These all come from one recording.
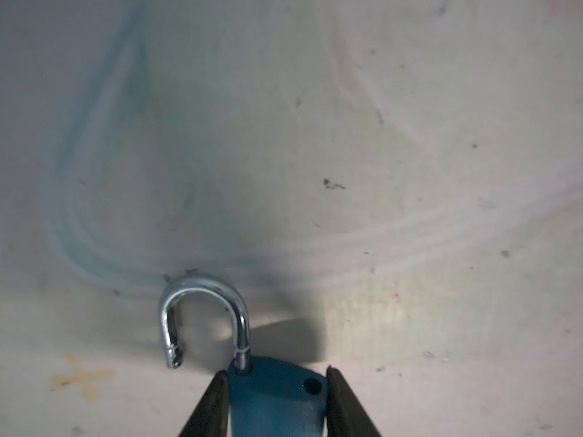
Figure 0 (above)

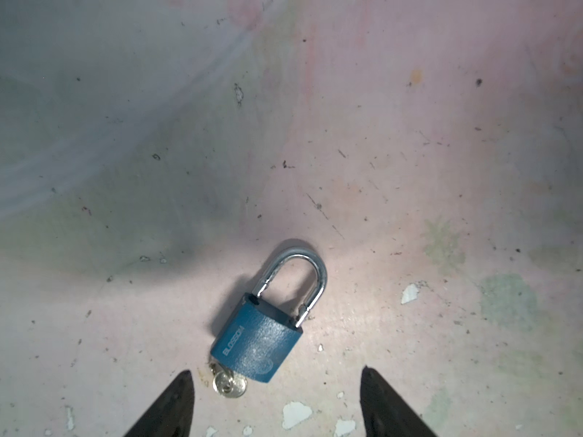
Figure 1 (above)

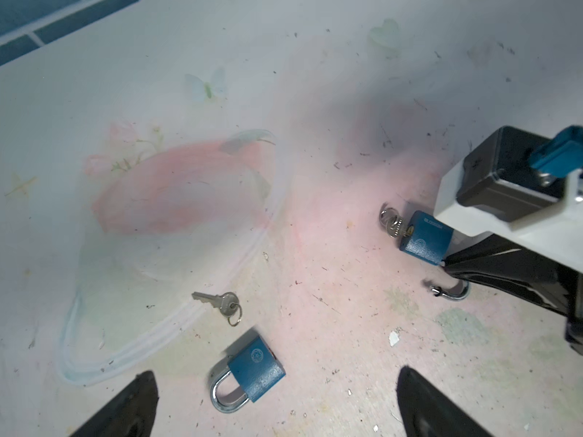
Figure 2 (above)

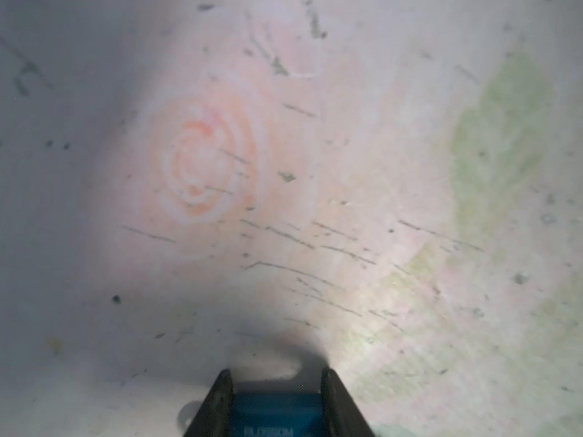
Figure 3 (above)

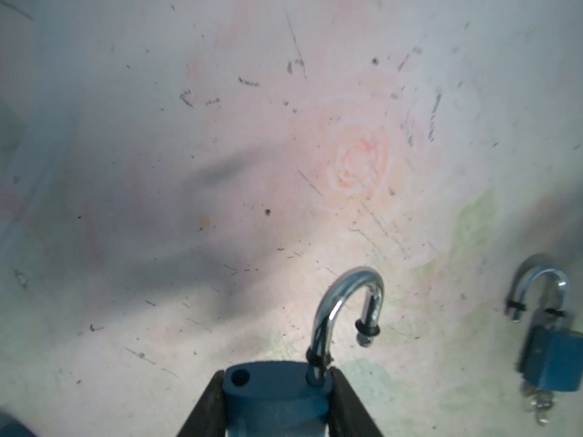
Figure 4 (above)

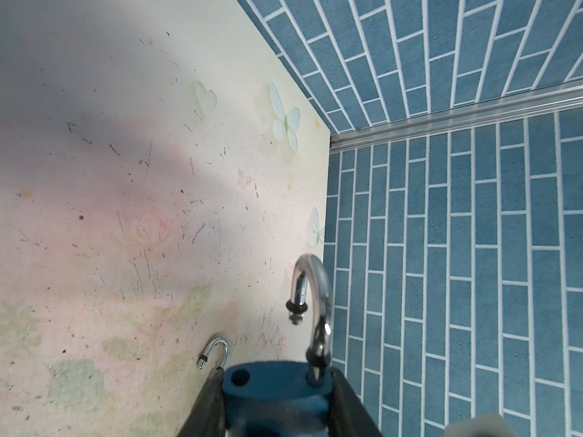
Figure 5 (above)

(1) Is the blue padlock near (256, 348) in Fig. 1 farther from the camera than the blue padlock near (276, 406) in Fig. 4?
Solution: yep
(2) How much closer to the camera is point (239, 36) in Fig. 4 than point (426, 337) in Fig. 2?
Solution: 0.105 metres
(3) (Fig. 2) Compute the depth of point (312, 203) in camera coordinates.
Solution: 0.240 metres
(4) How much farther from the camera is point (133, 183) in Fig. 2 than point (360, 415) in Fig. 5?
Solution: 0.166 metres
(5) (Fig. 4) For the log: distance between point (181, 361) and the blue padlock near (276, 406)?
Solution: 0.080 metres
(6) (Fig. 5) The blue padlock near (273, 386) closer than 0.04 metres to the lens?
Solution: nope
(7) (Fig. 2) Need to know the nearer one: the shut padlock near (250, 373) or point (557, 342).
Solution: the shut padlock near (250, 373)
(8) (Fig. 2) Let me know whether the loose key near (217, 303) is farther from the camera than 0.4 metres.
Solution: nope
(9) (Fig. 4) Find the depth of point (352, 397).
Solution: 0.069 metres
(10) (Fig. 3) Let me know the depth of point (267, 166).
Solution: 0.079 metres
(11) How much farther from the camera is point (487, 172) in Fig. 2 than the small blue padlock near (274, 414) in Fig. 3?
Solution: 0.037 metres
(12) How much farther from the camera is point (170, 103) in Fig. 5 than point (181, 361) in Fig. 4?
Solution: 0.130 metres
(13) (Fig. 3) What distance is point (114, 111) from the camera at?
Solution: 0.074 metres
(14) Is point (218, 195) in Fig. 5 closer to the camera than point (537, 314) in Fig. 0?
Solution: nope
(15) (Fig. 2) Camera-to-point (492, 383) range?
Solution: 0.225 metres
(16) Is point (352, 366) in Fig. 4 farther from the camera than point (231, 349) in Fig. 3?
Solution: yep
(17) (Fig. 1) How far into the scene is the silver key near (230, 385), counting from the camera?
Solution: 0.139 metres
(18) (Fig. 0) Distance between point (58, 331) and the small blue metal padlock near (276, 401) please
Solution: 0.082 metres
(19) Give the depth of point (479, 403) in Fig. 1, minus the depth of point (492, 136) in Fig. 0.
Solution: 0.083 metres
